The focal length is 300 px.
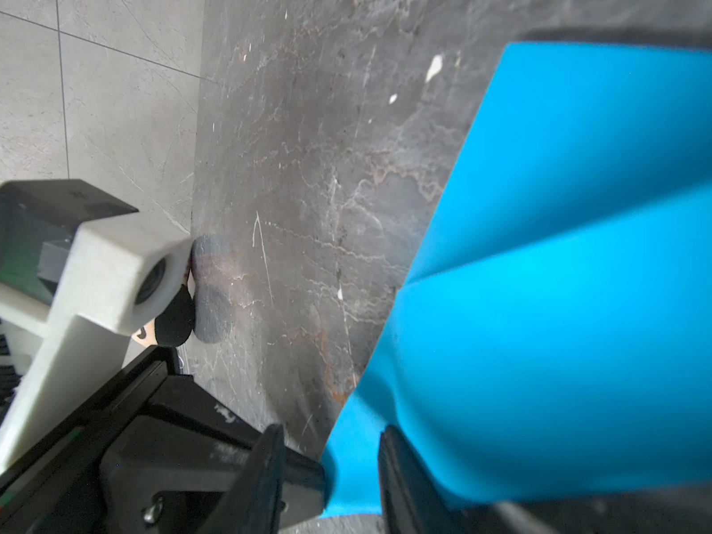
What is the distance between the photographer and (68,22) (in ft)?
1.281

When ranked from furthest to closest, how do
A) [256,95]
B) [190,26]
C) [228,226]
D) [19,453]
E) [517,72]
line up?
[190,26]
[228,226]
[256,95]
[19,453]
[517,72]

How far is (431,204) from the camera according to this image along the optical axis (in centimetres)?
8.6

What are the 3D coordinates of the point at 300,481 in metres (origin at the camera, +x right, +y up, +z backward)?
(-0.022, -0.079, -0.115)

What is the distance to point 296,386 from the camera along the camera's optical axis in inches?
6.10

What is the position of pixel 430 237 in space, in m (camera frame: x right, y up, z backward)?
(0.020, 0.007, -0.083)

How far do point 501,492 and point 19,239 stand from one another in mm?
136

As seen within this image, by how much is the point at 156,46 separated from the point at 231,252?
41.8cm

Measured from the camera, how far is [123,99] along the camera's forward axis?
17.78 inches

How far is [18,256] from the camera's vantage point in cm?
7.6

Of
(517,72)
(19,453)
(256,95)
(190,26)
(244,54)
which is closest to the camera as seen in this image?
(517,72)

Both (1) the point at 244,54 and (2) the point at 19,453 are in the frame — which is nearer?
(2) the point at 19,453

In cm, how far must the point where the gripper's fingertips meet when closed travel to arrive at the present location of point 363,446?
1.8

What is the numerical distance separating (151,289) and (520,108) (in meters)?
0.114

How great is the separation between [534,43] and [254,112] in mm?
200

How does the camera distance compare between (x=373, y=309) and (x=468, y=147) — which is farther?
(x=373, y=309)

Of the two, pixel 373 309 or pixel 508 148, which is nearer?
pixel 508 148

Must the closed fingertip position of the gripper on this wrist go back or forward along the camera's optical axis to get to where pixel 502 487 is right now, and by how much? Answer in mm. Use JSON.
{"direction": "back", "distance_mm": 25}

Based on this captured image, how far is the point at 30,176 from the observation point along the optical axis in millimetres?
423

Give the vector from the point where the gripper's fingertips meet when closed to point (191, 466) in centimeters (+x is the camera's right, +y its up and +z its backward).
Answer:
(-5.0, -1.6, -0.8)

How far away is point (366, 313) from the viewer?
10.9cm

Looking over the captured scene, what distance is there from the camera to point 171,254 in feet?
0.323

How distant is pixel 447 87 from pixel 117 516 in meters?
0.165

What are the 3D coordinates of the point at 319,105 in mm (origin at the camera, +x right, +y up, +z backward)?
(-17, 70, -138)

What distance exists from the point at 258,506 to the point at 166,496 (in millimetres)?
73

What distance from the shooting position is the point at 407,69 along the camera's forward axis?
94mm

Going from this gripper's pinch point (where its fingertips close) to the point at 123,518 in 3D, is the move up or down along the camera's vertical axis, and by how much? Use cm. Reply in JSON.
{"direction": "down", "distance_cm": 3.1}
